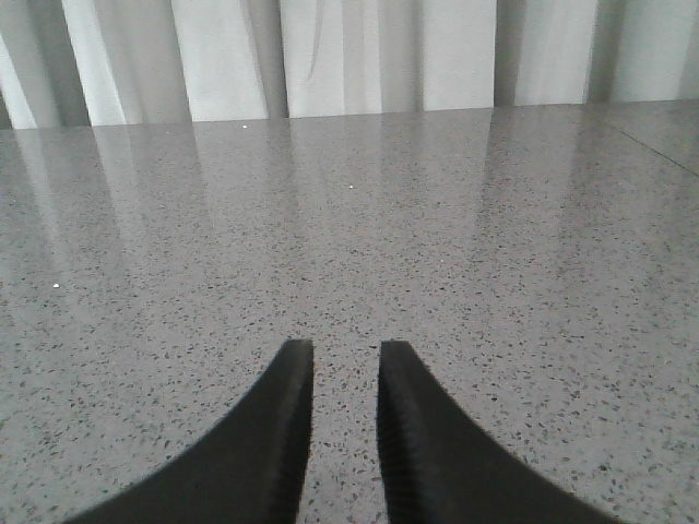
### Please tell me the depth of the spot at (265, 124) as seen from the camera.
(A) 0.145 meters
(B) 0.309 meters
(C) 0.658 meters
C

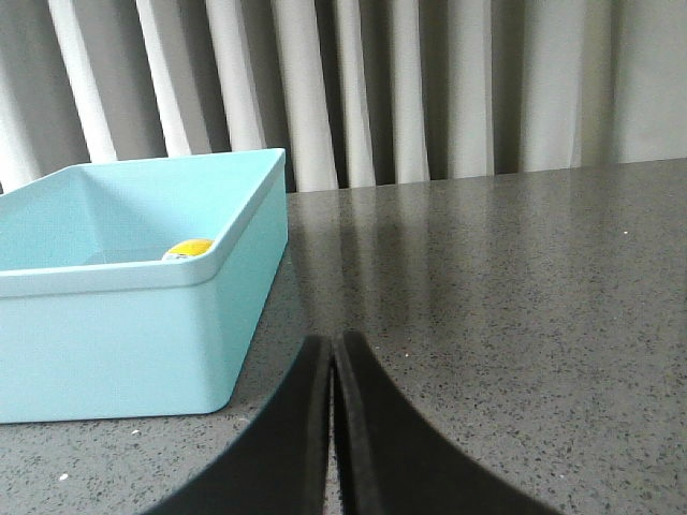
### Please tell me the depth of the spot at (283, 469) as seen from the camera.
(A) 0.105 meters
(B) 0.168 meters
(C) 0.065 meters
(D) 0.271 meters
C

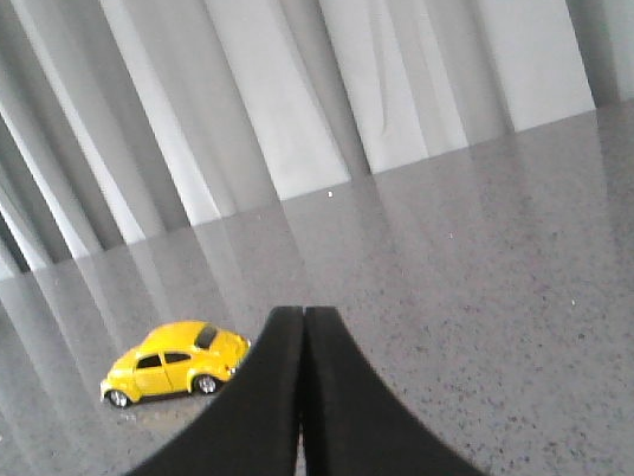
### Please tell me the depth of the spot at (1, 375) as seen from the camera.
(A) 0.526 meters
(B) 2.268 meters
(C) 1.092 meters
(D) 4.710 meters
A

